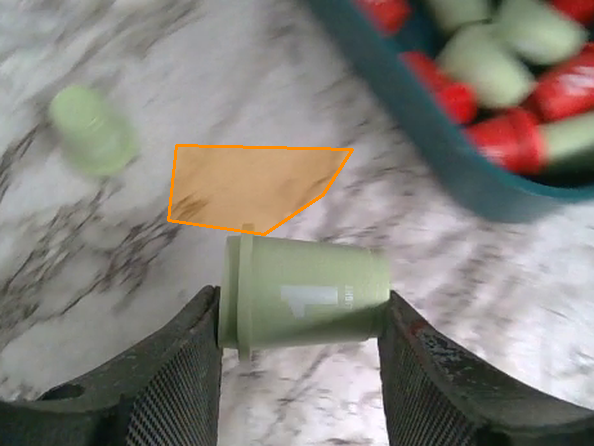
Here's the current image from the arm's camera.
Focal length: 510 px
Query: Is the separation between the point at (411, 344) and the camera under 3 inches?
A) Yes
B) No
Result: B
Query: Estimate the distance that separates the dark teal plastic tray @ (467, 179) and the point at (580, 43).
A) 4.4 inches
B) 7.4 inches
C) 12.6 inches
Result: A
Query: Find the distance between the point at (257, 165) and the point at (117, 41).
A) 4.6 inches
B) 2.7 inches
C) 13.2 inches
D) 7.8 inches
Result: A
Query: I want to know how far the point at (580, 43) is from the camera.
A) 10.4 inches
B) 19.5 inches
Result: A
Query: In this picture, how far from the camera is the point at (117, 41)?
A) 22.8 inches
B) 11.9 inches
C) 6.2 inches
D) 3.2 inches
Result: B
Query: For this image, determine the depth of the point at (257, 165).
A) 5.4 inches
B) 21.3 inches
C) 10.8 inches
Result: C
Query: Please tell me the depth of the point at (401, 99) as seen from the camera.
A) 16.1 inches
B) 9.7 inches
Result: B
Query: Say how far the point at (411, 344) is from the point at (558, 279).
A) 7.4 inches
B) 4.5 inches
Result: A
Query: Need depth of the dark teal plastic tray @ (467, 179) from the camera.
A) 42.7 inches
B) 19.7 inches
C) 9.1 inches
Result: C
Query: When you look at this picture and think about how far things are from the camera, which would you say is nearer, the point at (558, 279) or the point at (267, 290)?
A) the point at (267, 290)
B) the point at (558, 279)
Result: A
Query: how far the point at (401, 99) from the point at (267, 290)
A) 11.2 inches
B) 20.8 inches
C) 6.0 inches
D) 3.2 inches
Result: C
